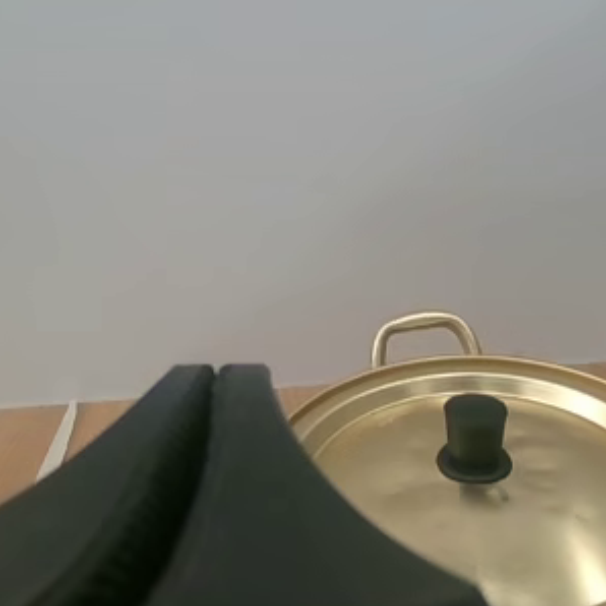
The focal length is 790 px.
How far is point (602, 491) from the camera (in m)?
0.285
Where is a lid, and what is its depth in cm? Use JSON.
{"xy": [521, 472], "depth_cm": 29.1}
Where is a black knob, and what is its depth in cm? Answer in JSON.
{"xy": [470, 458], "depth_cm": 28.9}
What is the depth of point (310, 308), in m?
0.500
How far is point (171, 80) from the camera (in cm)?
45.0
